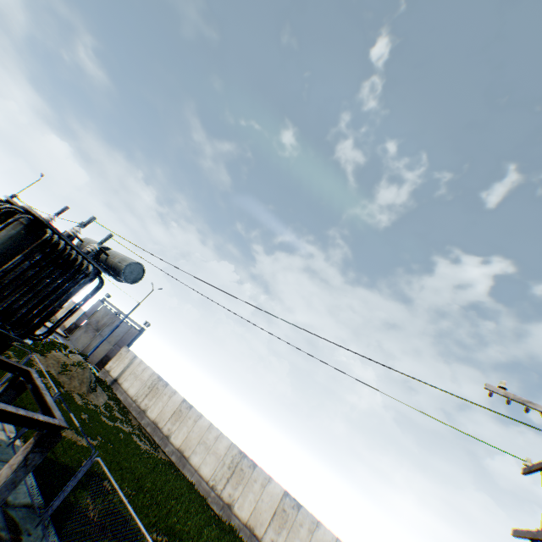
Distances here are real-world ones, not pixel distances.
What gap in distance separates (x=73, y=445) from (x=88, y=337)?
2365cm

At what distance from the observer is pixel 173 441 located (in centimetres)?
2162

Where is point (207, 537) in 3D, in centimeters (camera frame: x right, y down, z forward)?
(-324, 1349, 1373)

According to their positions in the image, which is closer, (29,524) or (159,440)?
(29,524)

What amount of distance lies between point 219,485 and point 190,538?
6.26 meters

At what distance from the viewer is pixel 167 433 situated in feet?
72.9

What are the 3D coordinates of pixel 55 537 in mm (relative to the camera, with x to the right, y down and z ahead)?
(-6462, 7985, 8125)

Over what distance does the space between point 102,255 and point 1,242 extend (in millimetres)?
3168

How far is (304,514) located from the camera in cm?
1642

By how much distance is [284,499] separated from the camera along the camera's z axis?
17.2 meters

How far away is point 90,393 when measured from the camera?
21.3 metres

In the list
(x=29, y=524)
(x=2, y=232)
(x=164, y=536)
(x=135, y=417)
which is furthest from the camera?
(x=135, y=417)

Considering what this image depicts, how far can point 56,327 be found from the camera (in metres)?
8.12

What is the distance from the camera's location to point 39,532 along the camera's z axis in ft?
26.0

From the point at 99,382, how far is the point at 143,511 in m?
17.6

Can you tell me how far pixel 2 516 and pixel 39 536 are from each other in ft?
3.87

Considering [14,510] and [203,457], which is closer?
[14,510]

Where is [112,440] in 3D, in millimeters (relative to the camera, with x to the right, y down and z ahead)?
(-9650, 10319, 16469)

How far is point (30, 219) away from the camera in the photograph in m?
7.16

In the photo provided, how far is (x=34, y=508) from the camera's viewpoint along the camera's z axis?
851cm

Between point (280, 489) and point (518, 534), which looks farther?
point (280, 489)

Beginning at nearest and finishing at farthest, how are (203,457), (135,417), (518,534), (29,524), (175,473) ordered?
(518,534), (29,524), (175,473), (203,457), (135,417)

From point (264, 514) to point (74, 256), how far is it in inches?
747
